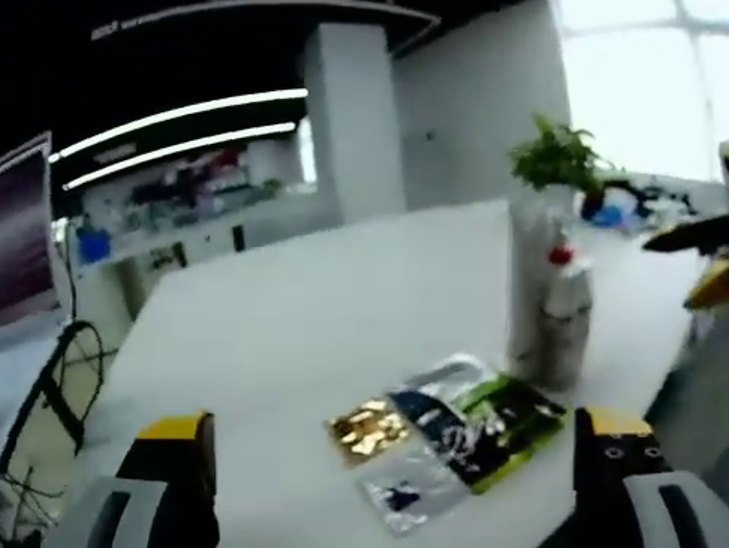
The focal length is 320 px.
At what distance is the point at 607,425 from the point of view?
73mm

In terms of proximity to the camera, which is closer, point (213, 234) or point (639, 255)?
point (639, 255)

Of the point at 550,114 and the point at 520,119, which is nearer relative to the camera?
the point at 550,114

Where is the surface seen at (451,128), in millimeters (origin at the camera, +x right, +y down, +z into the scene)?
(834, -1435, 2806)

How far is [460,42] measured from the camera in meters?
2.32

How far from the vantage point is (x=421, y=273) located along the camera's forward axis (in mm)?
643

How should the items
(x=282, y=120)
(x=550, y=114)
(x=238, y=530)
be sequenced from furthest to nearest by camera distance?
1. (x=282, y=120)
2. (x=550, y=114)
3. (x=238, y=530)

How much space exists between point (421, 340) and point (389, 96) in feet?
9.53

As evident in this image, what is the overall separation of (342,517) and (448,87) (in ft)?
10.82

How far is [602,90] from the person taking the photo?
56.89 inches

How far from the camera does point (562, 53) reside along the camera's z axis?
157.6 cm

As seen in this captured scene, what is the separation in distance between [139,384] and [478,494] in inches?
17.46

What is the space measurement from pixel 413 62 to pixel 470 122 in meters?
1.07

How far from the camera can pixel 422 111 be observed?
3.05 meters

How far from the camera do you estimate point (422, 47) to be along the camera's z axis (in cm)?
272.4

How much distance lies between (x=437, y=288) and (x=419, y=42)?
3.37 m

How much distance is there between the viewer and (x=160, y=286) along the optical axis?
2.730ft

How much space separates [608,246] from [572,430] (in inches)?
25.95

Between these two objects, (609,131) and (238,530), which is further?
(609,131)

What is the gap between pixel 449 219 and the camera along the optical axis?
3.791 ft

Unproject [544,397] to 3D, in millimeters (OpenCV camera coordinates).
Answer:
(169, 118, 251)

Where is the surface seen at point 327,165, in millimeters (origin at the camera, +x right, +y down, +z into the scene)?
(-351, -997, 2803)

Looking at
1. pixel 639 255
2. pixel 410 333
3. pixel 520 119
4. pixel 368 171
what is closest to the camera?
pixel 410 333
